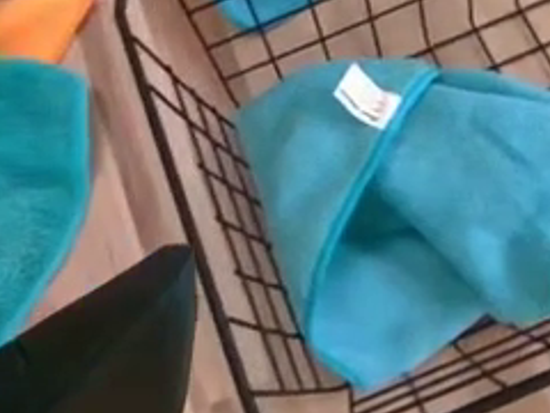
Depth of point x=118, y=411 from the viewer? I need it in cm.
Close to 7.8cm.
quick q: point x=390, y=51 under 61cm from the cam? (Y/N)
Y
Depth to point x=422, y=391, please. I need it in cm.
It's about 37.3cm away.
